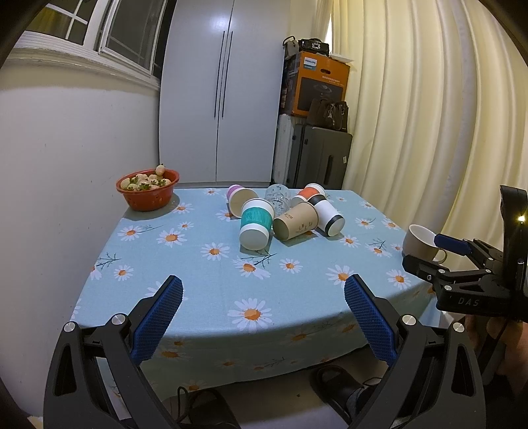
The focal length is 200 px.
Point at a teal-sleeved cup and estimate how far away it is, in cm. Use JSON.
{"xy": [257, 212], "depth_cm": 40.1}
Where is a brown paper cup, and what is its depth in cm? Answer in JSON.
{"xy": [299, 219], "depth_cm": 42.1}
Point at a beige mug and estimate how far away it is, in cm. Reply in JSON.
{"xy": [418, 242], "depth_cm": 35.8}
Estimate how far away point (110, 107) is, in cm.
62.8
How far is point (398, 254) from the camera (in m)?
0.42
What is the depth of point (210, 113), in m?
1.46
